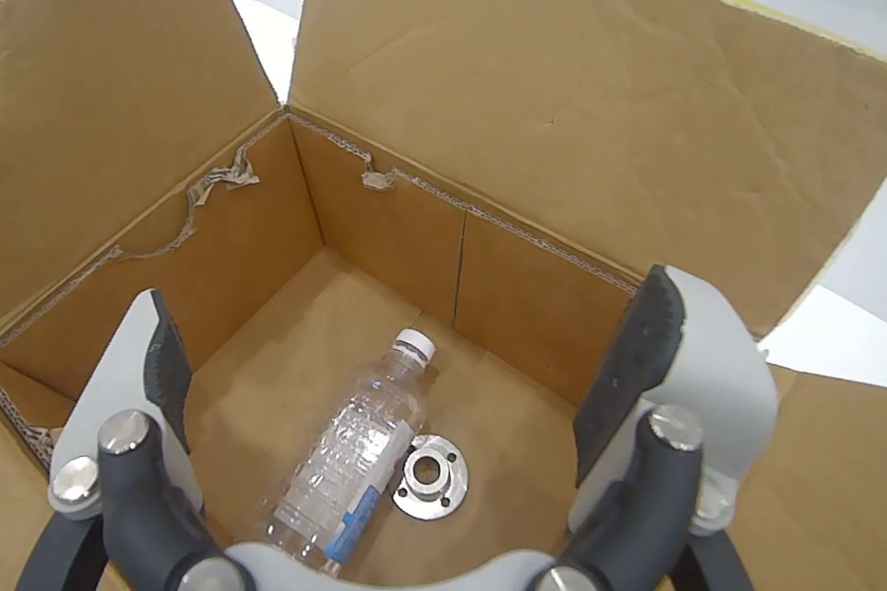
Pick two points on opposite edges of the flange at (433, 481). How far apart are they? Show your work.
Real span ≈ 5.5 cm
Opposite edges: (419, 521), (449, 441)
Apparent span = √((449 − 419)² + (521 − 441)²) = 85 px
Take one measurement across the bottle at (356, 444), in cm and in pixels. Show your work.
Real span ≈ 5.4 cm
Opposite edges: (325, 427), (395, 467)
Apparent span = √((395 − 325)² + (467 − 427)²) = 81 px
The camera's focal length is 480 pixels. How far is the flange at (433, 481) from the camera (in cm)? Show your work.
Depth = focal length × real span ÷ apparent span = 480 × 5.5 ÷ 85 = 31.1 cm
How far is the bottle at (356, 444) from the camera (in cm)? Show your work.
Depth = focal length × real span ÷ apparent span = 480 × 5.4 ÷ 81 = 32.0 cm
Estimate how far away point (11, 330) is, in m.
0.24
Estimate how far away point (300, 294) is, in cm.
42.0
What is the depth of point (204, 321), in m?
0.36
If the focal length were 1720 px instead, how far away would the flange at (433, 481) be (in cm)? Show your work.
Depth = focal length × real span ÷ apparent span = 1720 × 5.5 ÷ 85 = 111.3 cm
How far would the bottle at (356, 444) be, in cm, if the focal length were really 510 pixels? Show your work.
Depth = focal length × real span ÷ apparent span = 510 × 5.4 ÷ 81 = 34.0 cm
